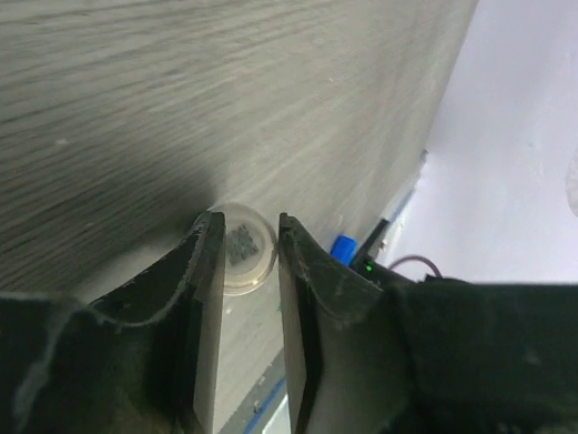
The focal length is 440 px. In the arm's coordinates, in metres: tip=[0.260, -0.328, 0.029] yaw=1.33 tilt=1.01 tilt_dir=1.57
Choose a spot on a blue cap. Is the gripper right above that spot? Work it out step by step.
Blue cap: pixel (343, 250)
Where the gripper would land: (249, 223)
Offset right in the picture ≈ 0.154 m
Offset up in the picture ≈ -0.169 m
Picture right, in the arm's axes = (cos(yaw), sin(yaw)) = (cos(1.33), sin(1.33)) = (0.238, 0.971)
Picture up, in the arm's axes = (-sin(yaw), cos(yaw)) = (-0.971, 0.238)
Move = offset right · picture right + offset up · picture up = 0.154 · (0.238, 0.971) + (-0.169) · (-0.971, 0.238) = (0.201, 0.109) m
Goal = tip + move = (0.260, -0.328) + (0.201, 0.109) = (0.461, -0.219) m
Length of the move = √(0.201² + 0.109²) = 0.229 m
Lined up (within 0.02 m)? 0.229 ≥ 0.02, so no
